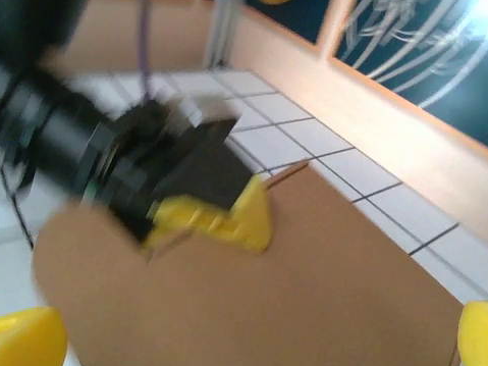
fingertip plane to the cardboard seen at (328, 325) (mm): 75
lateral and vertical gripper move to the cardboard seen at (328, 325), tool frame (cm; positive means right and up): [4, -8]
